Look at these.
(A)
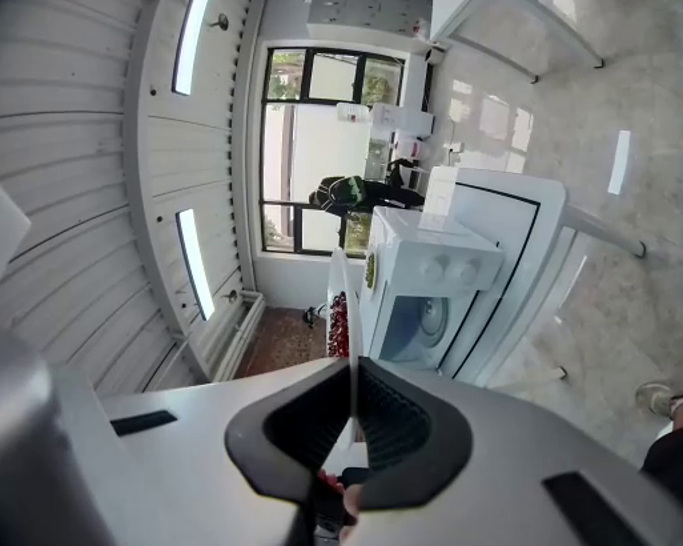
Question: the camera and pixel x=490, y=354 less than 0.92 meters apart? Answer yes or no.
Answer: Yes.

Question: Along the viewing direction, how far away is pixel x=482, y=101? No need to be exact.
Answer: ~1.19 meters.

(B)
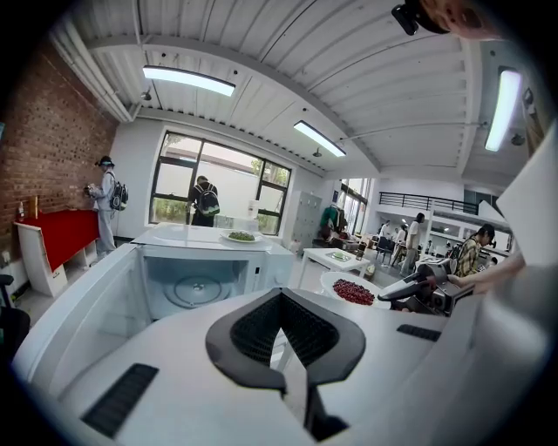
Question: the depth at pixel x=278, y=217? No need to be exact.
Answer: ~4.14 meters.

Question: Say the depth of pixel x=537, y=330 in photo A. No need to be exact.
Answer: ~0.83 meters.

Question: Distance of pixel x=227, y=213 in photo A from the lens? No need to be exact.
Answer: ~2.90 meters.

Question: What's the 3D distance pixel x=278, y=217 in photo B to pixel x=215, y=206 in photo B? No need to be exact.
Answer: ~2.31 meters.

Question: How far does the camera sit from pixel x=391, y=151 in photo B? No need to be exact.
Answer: ~2.02 meters.

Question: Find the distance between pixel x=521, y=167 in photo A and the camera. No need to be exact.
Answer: ~0.93 meters.

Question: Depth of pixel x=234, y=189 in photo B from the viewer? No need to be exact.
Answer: ~3.29 meters.

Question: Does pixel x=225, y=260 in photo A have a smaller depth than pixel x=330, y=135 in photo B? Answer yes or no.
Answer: No.

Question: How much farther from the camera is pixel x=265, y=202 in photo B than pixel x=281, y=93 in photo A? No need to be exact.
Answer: 1.36 meters.

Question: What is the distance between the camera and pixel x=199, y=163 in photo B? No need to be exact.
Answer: ~2.71 meters.

